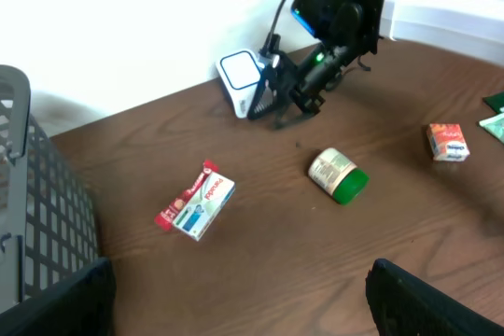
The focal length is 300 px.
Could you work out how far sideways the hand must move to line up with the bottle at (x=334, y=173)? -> 16.1 centimeters right.
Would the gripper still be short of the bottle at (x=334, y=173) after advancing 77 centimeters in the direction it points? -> Nope.
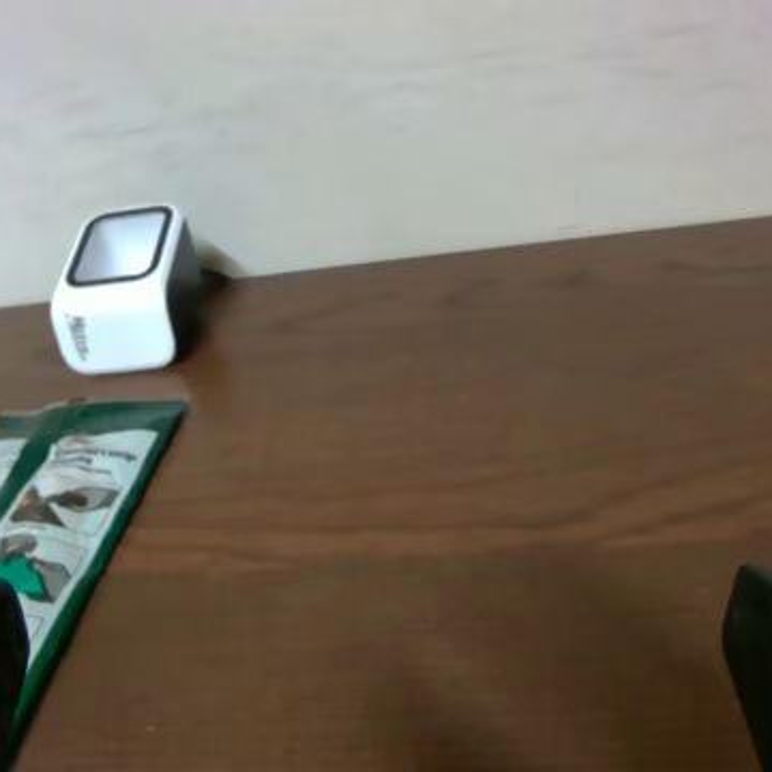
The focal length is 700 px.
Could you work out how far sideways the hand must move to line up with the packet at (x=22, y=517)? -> 17.8 centimeters left.
